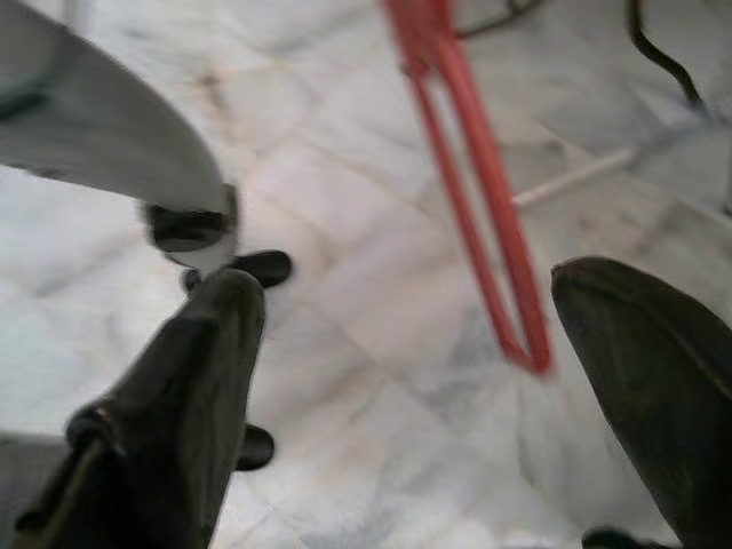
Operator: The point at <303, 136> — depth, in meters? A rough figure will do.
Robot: The point at <303, 136> sits about 0.91 meters away.
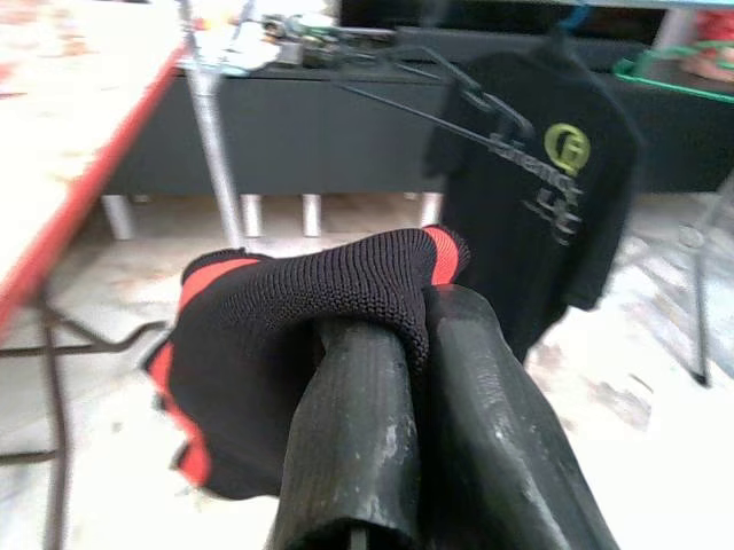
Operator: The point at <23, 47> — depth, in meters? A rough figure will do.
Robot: The point at <23, 47> sits about 0.45 meters away.
